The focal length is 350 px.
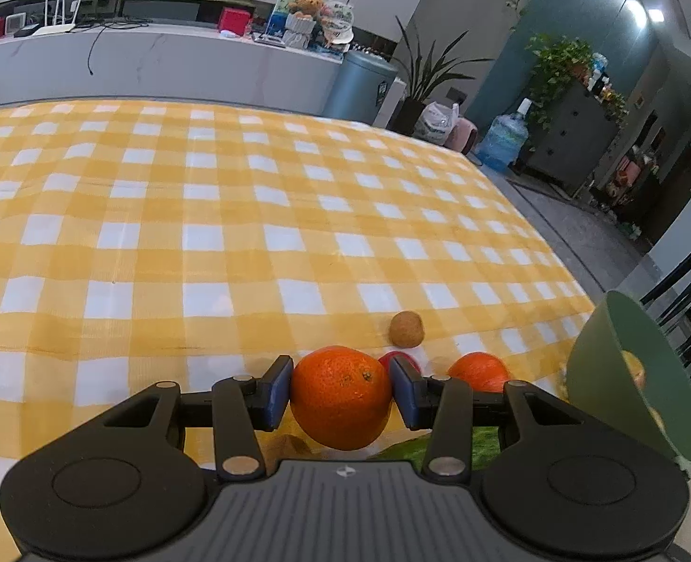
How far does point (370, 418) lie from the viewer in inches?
4.83

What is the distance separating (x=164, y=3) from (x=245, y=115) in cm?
149.0

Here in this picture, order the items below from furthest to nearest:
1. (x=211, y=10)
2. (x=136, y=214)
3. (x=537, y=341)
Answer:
1. (x=211, y=10)
2. (x=537, y=341)
3. (x=136, y=214)

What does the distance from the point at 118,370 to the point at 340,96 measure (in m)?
1.54

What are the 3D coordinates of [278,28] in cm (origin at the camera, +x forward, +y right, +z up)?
(137.0, -32.9, 123.3)

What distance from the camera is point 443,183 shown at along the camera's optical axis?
47.6cm

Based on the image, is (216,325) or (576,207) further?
(576,207)

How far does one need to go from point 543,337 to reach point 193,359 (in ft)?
1.02

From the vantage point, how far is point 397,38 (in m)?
1.65

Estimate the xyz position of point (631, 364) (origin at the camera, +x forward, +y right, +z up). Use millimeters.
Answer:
(245, 271, -79)

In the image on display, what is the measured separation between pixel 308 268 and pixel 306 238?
3.3 cm

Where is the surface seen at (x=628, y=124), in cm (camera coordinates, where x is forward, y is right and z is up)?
(284.5, 336.8, 185.2)

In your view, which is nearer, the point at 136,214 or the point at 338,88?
the point at 136,214

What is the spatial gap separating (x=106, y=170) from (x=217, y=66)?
133.9cm

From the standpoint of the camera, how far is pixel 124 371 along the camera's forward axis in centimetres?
14.8

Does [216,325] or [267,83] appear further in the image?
[267,83]

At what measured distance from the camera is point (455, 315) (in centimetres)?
28.1

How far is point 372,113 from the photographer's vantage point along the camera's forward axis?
1480 mm

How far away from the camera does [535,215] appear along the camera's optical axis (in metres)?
1.95

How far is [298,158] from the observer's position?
1.198 ft

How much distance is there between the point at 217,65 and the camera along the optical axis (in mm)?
1227

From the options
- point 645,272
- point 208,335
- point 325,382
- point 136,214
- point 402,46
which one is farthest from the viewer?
point 645,272

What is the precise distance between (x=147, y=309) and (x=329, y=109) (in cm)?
154.6
